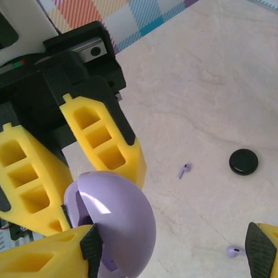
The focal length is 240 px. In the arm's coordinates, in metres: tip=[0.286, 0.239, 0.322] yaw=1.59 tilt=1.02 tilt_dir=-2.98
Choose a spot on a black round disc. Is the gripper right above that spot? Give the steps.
Black round disc: at (244, 162)
Spot straight below the gripper: (221, 276)
Error right in the picture ~ 0.059 m
Error up in the picture ~ 0.174 m
Picture right, in the arm's axes = (cos(yaw), sin(yaw)) = (cos(1.59), sin(1.59)) = (-0.019, 1.000)
Picture up, in the arm's axes = (-sin(yaw), cos(yaw)) = (-1.000, -0.019)
Move = error right * picture right + error up * picture up = 0.059 * (-0.019, 1.000) + 0.174 * (-1.000, -0.019) = (-0.175, 0.056) m
Goal = tip + move = (0.286, 0.239) + (-0.175, 0.056) = (0.111, 0.295) m
Length of the move = sqrt((-0.175)**2 + 0.056**2) = 0.184 m
Lined up (within 0.02 m)? 0.184 >= 0.02, so no
